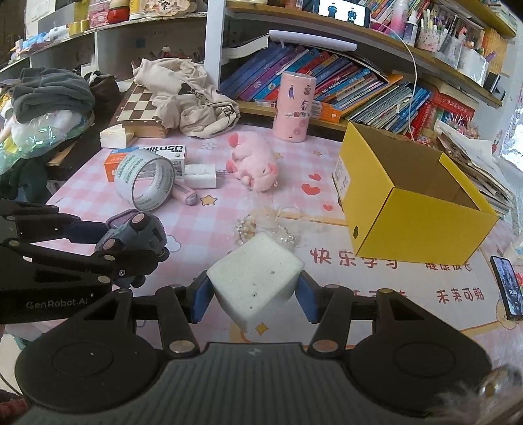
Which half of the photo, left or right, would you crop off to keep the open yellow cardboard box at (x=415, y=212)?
Left.
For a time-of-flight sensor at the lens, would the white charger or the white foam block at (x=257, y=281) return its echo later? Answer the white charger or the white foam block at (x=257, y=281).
The white charger.
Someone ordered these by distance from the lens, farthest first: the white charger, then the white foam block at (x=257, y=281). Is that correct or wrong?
Correct.
